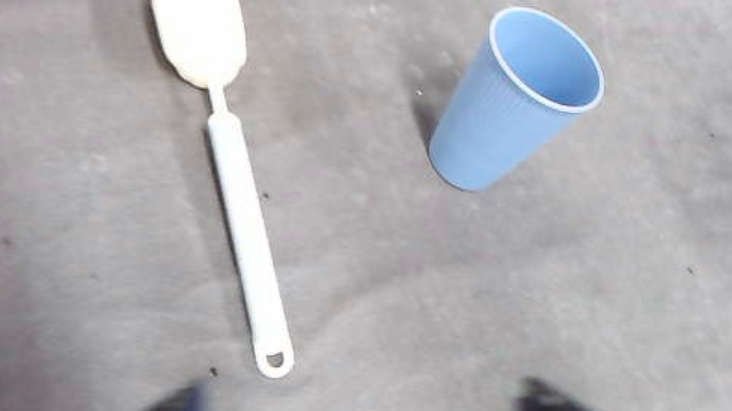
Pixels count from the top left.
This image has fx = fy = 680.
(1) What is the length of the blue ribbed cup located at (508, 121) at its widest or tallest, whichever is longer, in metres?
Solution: Around 0.121 metres.
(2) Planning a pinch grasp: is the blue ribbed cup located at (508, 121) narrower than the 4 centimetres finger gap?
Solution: No.
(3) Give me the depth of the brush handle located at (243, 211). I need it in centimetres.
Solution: Around 38.8 centimetres.
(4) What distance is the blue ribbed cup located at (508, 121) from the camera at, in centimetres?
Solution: Around 41.7 centimetres.
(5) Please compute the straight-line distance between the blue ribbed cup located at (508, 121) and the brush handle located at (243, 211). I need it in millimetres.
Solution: Around 169 millimetres.
